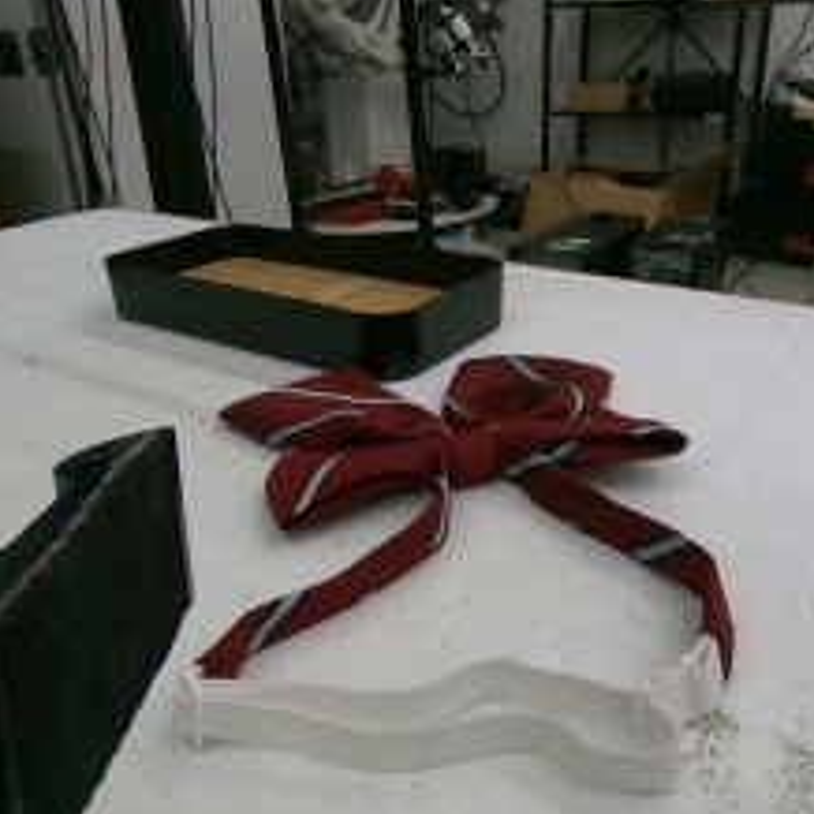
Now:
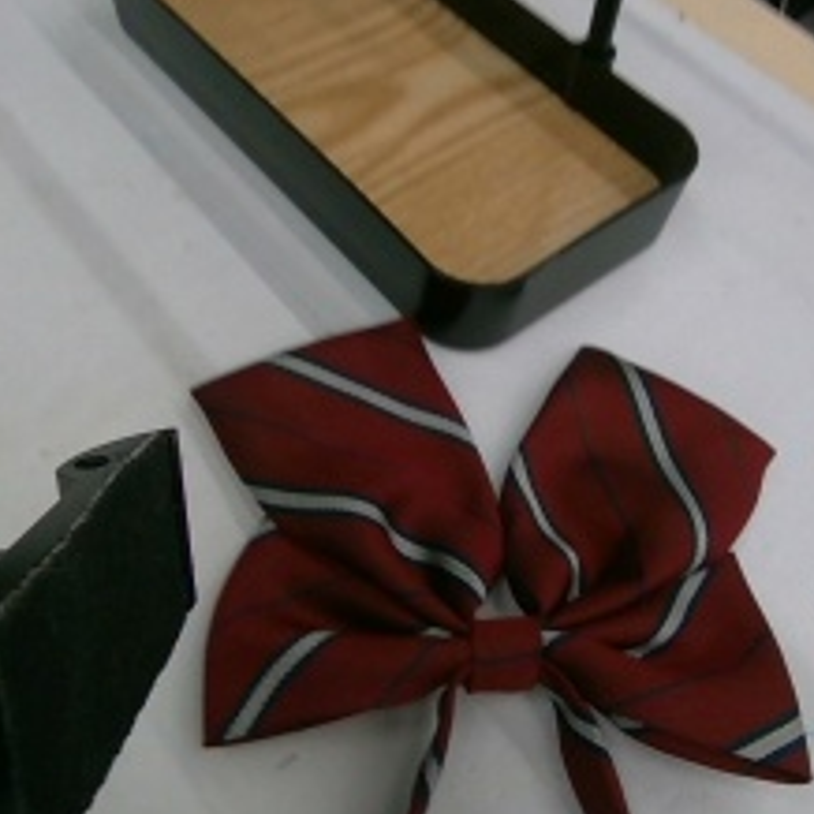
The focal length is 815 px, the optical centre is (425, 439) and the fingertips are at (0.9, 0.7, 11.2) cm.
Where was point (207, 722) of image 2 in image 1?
[276, 515]
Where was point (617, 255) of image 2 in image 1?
[475, 322]
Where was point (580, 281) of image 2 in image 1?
[456, 335]
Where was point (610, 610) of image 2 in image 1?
[530, 417]
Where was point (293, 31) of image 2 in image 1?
[262, 276]
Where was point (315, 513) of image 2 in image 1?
[320, 424]
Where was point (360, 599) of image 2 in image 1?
[363, 448]
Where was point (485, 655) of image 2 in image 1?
[456, 443]
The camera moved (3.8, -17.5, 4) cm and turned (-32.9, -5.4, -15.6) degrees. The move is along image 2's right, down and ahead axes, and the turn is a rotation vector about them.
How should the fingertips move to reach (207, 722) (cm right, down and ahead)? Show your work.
Match in image 1: (276, 515)
Lens distortion: small
Without the rotation = (276, 515) rotated by (32.9, 5.4, 15.6) degrees = (394, -18)
Disparity in y = -18 - 722 = -740 px
Pixels from centre = -18 - 439 = -457 px
Depth = (focal length * move down - pixels from centre * move ahead) / disparity = (815 * (-17.5) - (-457) * 4) / (-740) = (-14262.5 - (-1828)) / (-740) = -12434.5 / (-740) = 16.8 cm
Right of the camera = (x - centre x) * depth / focal length = (207 - 425) * 16.8 / 815 = -4.5 cm
Down from the camera = (y - centre y) * depth / focal length = (722 - 439) * 16.8 / 815 = 5.8 cm
Offset = (right, down, depth) - fingertips = (-4.5, 5.8, 16.8) - (0.9, 0.7, 11.2) = (-5.4, 5.1, 5.6) cm
Between the fingers? no
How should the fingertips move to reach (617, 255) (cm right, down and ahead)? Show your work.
Match in image 1: (475, 322)
Lens distortion: small
Without the rotation = (475, 322) rotated by (32.9, 5.4, 15.6) degrees = (700, -230)
Disparity in y = -230 - 255 = -485 px
Pixels from centre = -230 - 439 = -669 px
Depth = (focal length * move down - pixels from centre * move ahead) / disparity = (815 * (-17.5) - (-669) * 4) / (-485) = (-14262.5 - (-2676)) / (-485) = -11586.5 / (-485) = 23.9 cm
Right of the camera = (x - centre x) * depth / focal length = (617 - 425) * 23.9 / 815 = 5.6 cm
Down from the camera = (y - centre y) * depth / focal length = (255 - 439) * 23.9 / 815 = -5.4 cm
Offset = (right, down, depth) - fingertips = (5.6, -5.4, 23.9) - (0.9, 0.7, 11.2) = (4.7, -6.1, 12.7) cm
Between the fingers? no
